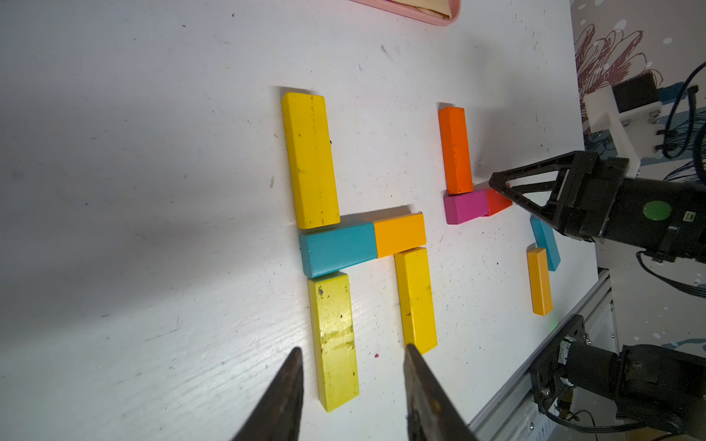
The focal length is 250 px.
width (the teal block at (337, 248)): 2.9 cm.
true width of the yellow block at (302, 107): 3.1 cm.
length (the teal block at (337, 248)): 6.1 cm.
